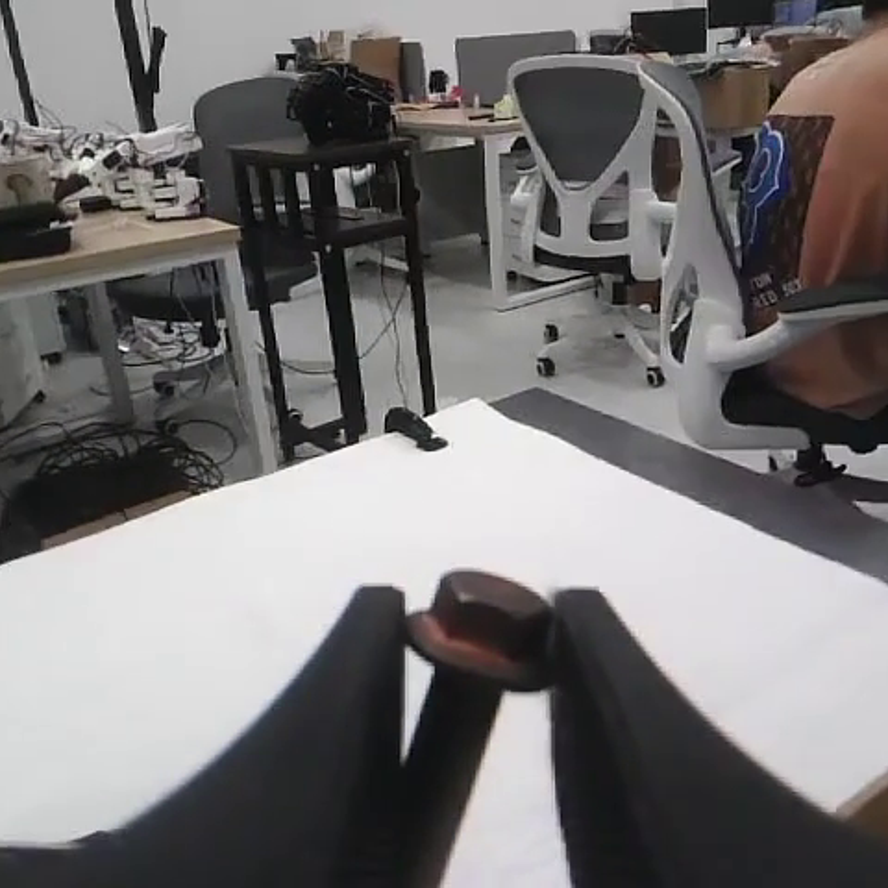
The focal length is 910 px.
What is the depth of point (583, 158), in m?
2.429
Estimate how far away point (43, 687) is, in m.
0.488
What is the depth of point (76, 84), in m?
3.485
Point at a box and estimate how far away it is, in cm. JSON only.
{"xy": [733, 93], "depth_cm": 275.3}
